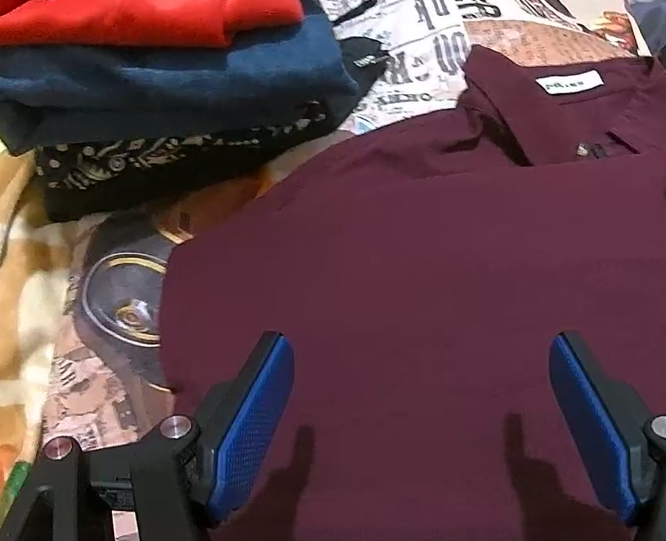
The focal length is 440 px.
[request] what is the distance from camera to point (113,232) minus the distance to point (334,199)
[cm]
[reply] 5.9
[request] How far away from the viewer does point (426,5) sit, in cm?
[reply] 37.1
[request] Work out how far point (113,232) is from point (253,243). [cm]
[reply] 14.2
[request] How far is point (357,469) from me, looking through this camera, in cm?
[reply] 15.1
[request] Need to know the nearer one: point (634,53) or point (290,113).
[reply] point (290,113)
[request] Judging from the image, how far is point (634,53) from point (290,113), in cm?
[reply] 59.4
